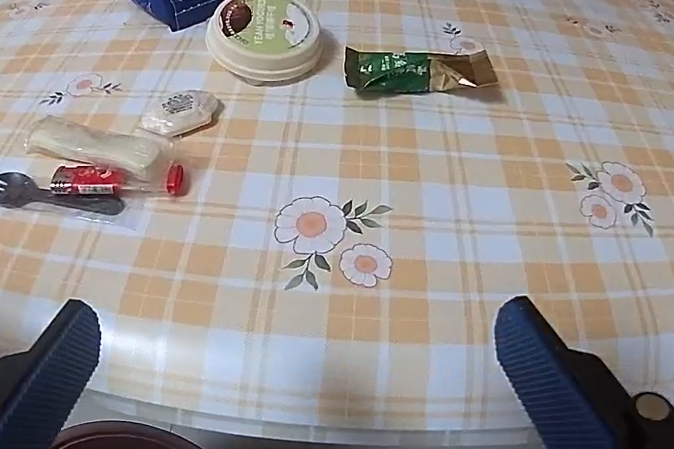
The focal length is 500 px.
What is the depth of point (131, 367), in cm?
22.0
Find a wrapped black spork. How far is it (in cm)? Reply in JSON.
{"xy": [50, 195], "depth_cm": 28.6}
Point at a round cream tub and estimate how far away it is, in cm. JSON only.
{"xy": [264, 34], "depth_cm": 35.3}
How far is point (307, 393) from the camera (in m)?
0.212
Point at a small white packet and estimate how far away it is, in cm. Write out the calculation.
Pixel: (180, 112)
Opposite edges: (140, 127), (219, 100)
Size in pixels = √((219 − 140)² + (127 − 100)²) = 83 px
Actual size ≈ 5.7 cm
Distance = focal length × actual size / size in pixels = 500 × 5.7 / 83 = 34.3 cm
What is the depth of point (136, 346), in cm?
22.4
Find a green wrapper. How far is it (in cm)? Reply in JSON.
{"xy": [416, 70], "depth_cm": 33.8}
